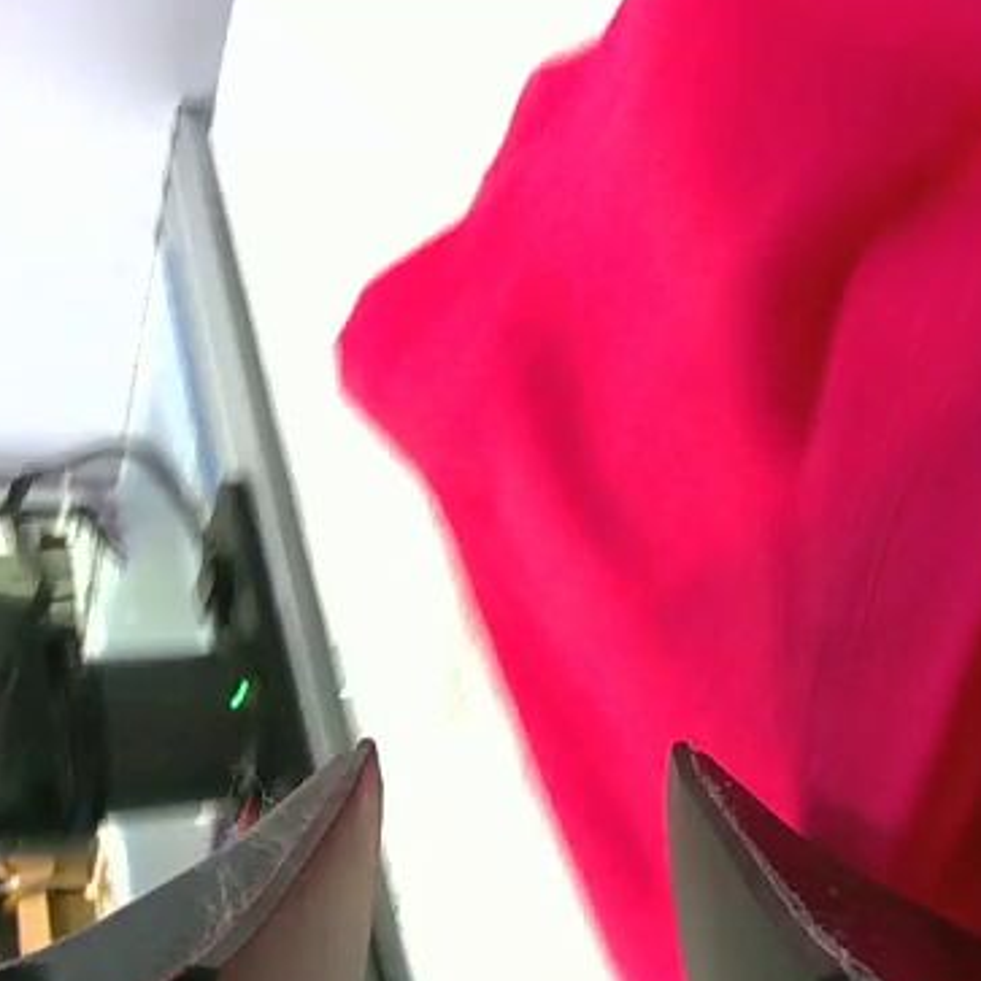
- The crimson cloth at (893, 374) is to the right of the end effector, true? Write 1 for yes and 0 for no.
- 1
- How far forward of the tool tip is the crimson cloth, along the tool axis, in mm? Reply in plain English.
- The approach depth from the fingertips to the crimson cloth is about 20 mm.
